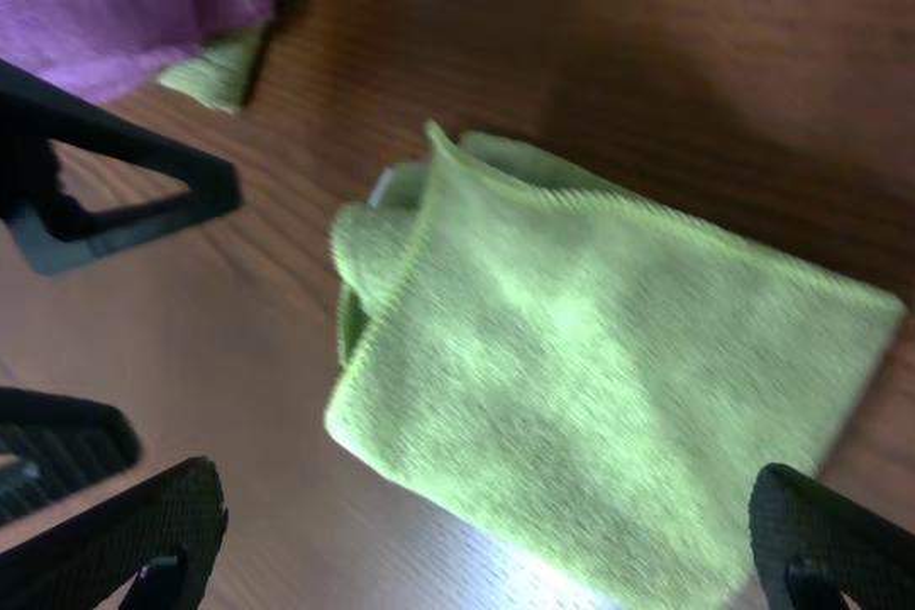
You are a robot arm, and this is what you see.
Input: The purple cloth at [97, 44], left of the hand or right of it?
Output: left
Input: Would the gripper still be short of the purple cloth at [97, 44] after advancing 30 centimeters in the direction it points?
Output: No.
